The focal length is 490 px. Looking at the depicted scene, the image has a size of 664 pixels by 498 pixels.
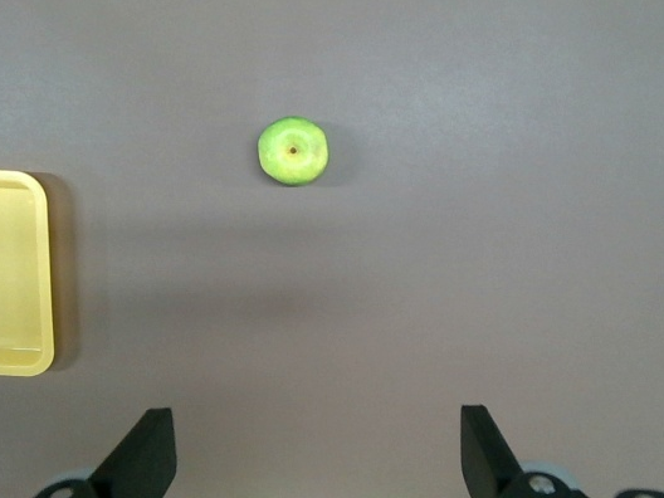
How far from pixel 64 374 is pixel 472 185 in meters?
0.597

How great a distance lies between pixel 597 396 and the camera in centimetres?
65.2

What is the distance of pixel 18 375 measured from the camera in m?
0.640

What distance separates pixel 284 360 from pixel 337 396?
0.088m

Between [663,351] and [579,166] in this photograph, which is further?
[663,351]

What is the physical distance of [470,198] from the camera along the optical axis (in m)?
0.608

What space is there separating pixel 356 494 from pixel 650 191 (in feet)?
1.865

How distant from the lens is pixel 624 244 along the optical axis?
611 millimetres

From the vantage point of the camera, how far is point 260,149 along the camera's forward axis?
1.805 ft

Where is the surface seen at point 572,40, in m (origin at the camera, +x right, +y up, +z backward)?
(0.290, 0.251, -0.567)

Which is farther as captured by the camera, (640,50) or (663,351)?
(663,351)

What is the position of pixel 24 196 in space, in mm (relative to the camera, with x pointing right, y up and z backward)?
(-387, 66, -622)

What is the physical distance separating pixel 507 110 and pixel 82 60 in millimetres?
522

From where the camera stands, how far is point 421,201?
61.1 centimetres

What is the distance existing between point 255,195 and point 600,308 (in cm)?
47.4

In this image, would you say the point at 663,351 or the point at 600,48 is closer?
the point at 600,48

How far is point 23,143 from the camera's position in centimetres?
61.4

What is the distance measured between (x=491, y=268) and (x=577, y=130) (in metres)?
0.202

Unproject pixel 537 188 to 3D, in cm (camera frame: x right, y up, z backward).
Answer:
(26.0, 7.7, -60.2)

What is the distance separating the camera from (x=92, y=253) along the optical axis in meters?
0.638

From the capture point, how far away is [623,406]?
2.145 feet
